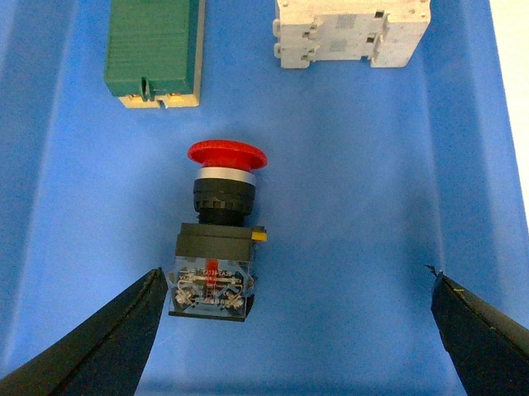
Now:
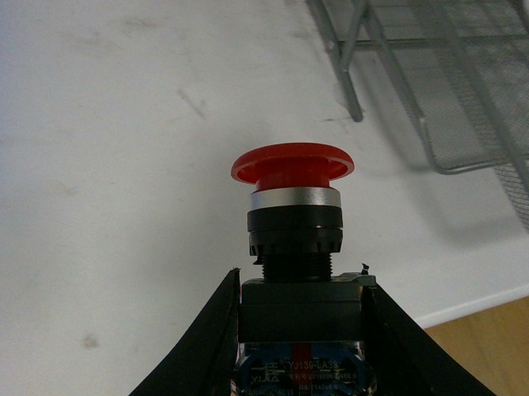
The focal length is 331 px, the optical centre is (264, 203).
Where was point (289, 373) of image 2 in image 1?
moved
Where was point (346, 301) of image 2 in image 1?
on the gripper
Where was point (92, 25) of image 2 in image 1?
out of view
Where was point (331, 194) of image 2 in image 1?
moved
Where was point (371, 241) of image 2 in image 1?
out of view
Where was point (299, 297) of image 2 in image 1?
moved
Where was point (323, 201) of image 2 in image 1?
moved
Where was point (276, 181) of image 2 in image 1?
moved
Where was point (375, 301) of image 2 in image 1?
on the gripper
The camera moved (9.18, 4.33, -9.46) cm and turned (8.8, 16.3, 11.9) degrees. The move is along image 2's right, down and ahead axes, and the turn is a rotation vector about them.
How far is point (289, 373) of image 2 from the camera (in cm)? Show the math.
Same point in image 1: it moved, so can't triangulate
Estimated depth: about 7.9 cm
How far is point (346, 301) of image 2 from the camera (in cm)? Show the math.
Same point in image 1: it moves with the camera, so can't triangulate
Estimated depth: about 8.2 cm
